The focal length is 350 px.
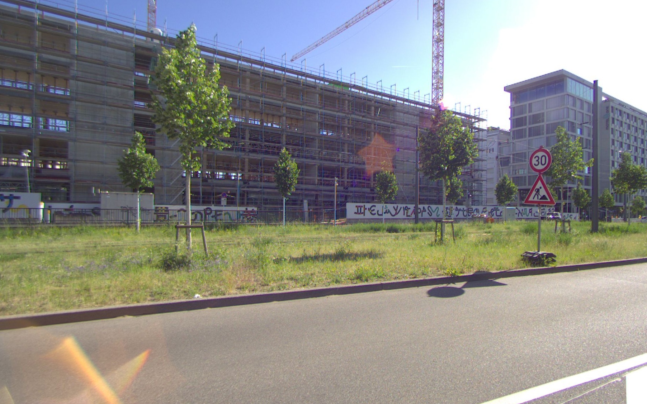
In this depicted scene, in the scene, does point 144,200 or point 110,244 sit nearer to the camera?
point 110,244

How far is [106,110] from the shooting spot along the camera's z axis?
3846cm

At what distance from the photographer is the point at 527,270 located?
819 centimetres

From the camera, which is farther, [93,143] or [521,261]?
[93,143]

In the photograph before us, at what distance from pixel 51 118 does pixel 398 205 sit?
45743 mm

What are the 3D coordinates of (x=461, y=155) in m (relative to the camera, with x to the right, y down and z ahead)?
(5.38, -1.74, 13.69)

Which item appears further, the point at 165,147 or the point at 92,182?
the point at 165,147

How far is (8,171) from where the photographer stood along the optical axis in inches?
1341

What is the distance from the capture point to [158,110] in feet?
27.2

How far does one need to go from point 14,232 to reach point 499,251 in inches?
854

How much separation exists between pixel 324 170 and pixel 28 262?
5160cm

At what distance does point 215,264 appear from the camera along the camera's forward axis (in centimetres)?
759

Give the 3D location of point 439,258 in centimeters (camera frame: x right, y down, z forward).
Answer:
(285, 133, 864)

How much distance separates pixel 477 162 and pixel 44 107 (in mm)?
72167

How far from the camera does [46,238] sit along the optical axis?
15912 millimetres

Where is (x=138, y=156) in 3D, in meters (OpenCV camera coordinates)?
(-11.12, -2.66, 21.44)

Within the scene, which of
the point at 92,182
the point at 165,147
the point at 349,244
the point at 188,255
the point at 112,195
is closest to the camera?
the point at 188,255

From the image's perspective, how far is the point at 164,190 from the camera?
41474mm

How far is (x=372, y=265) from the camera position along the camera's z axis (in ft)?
25.2

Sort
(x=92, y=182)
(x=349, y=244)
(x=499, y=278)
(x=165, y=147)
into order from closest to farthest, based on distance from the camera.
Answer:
1. (x=499, y=278)
2. (x=349, y=244)
3. (x=92, y=182)
4. (x=165, y=147)

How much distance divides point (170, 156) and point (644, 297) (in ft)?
142

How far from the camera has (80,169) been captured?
37118 mm

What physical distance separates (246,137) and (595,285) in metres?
44.2
